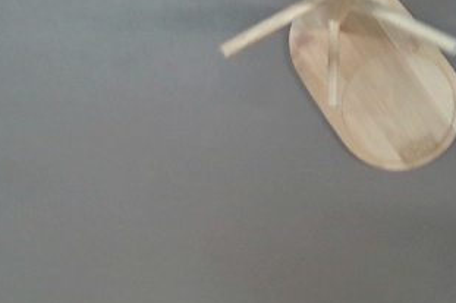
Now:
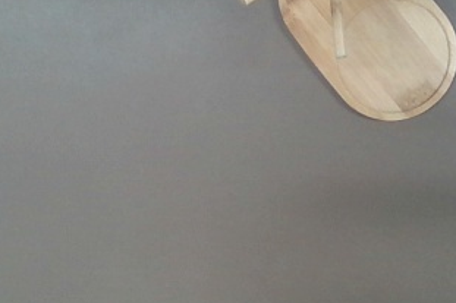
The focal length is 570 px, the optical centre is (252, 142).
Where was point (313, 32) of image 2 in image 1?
[320, 76]
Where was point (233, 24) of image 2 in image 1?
[244, 61]
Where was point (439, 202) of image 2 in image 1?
[433, 256]
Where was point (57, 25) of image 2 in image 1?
[79, 48]
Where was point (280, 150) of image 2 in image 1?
[279, 187]
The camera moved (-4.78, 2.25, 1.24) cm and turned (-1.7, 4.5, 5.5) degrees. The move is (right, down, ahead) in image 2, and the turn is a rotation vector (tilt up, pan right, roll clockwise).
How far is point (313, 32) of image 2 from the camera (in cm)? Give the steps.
Same point in image 1: (320, 76)
Lens distortion: small
Corrected for the turn = (320, 76) rotated by (1.7, -4.5, -5.5) degrees = (268, 55)
Parallax in x = 268 - 313 = -45 px
Pixels from centre = 268 - 252 = 16 px
Depth = (focal length × move right - pixels from centre × move ahead) / parallax = (570 × (-4.78) - 16 × 1.24) / (-45) = (-2724.6 - 19.84) / (-45) = -2744.44 / (-45) = 61.0 cm
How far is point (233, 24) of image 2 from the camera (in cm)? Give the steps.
Same point in image 1: (244, 61)
Lens distortion: small
Corrected for the turn = (244, 61) rotated by (1.7, -4.5, -5.5) degrees = (190, 47)
Parallax in x = 190 - 233 = -43 px
Pixels from centre = 190 - 252 = -62 px
Depth = (focal length × move right - pixels from centre × move ahead) / parallax = (570 × (-4.78) - (-62) × 1.24) / (-43) = (-2724.6 - (-76.88)) / (-43) = -2647.72 / (-43) = 61.6 cm
